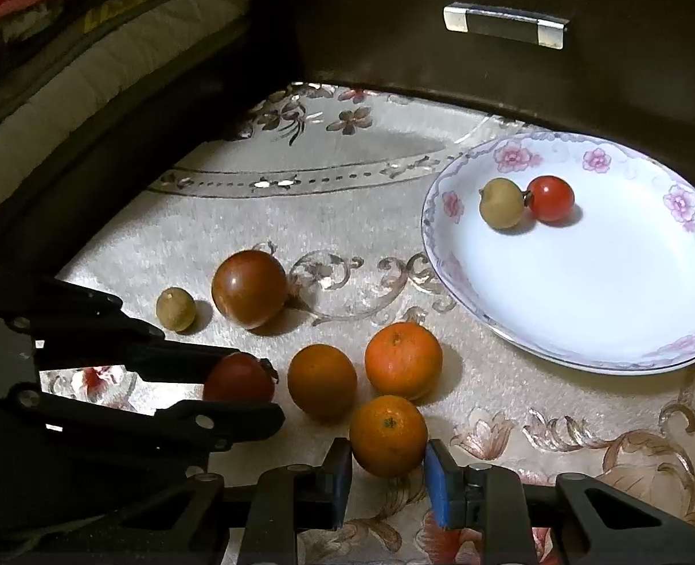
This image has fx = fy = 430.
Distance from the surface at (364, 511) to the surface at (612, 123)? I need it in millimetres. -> 305
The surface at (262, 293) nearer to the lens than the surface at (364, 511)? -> No
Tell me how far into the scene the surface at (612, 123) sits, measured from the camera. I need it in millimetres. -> 257
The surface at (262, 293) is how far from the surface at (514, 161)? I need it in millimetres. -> 178
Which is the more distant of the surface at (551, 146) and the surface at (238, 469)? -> surface at (551, 146)
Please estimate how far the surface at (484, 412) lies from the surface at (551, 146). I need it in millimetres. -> 184
